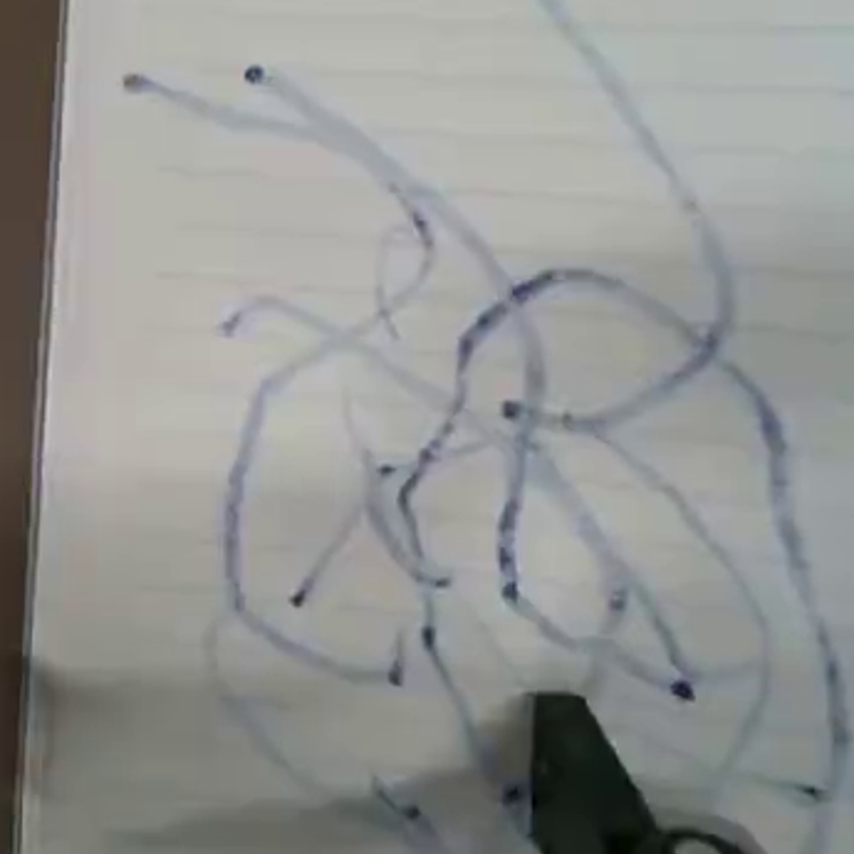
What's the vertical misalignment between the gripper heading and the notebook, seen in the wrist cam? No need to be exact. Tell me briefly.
Shift 7 centimeters up to line up.
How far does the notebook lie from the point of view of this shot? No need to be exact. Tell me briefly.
The depth is 14 centimeters.
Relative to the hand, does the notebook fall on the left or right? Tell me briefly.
Right.
